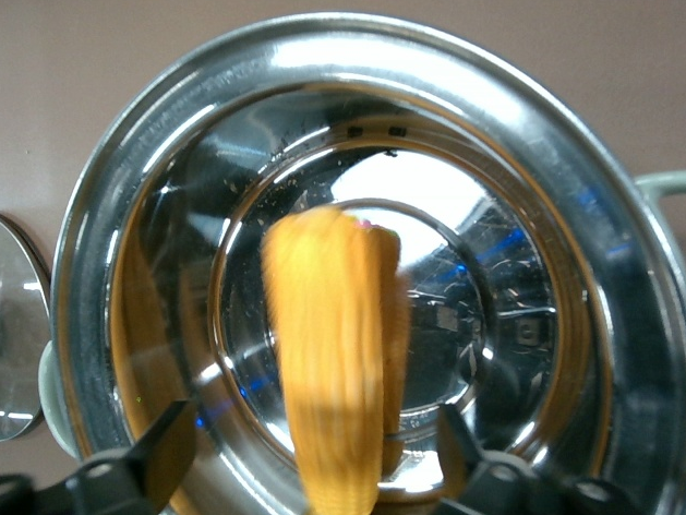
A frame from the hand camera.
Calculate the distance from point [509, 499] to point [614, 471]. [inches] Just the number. 1.7
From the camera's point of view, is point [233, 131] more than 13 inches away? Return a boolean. false
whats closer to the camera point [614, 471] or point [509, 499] point [509, 499]
